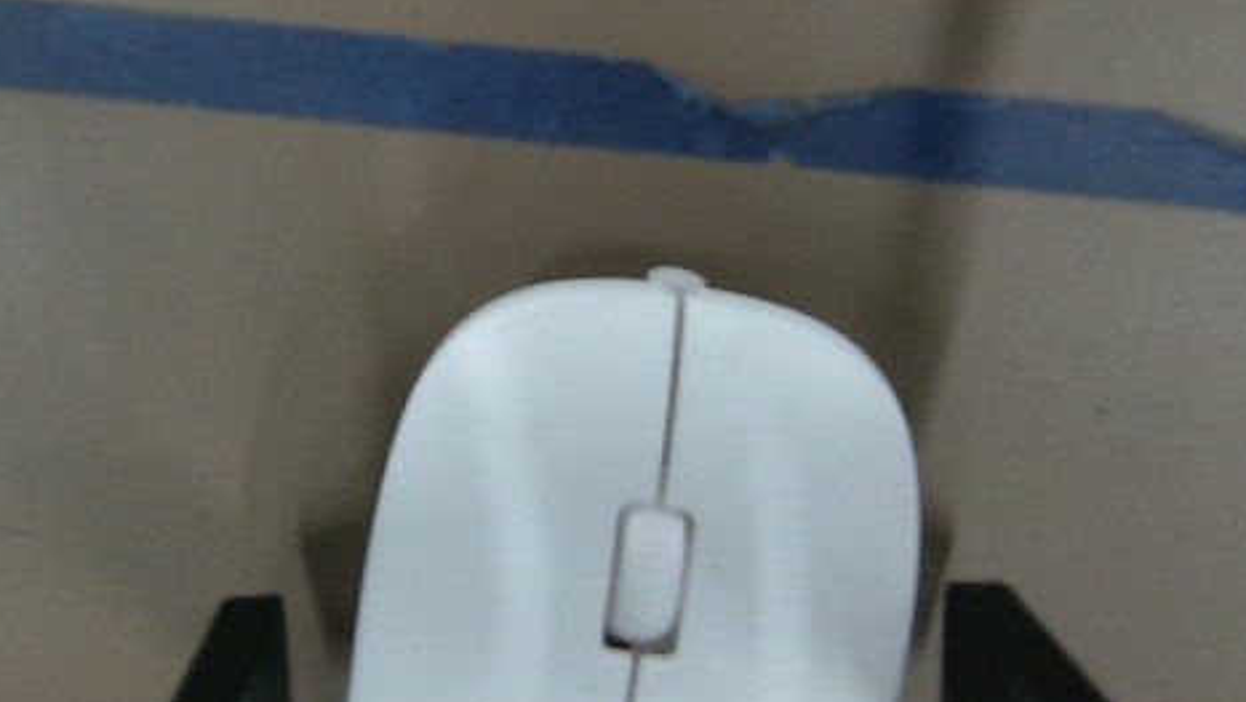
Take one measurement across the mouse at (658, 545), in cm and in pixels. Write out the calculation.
Physical size ≈ 5.6 cm
Edge pixels: (369, 545), (916, 545)
Size in pixels = 916 - 369 = 547 px
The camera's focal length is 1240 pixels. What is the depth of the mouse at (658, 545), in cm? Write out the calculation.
Distance from the camera = focal length · physical size / size in pixels = 1240 · 5.6 / 547 = 12.7 cm
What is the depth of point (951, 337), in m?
0.139
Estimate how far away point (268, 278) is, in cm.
13.9
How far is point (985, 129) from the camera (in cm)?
13.1
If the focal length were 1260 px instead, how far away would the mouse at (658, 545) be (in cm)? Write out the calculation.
Distance from the camera = focal length · physical size / size in pixels = 1260 · 5.6 / 547 = 12.9 cm
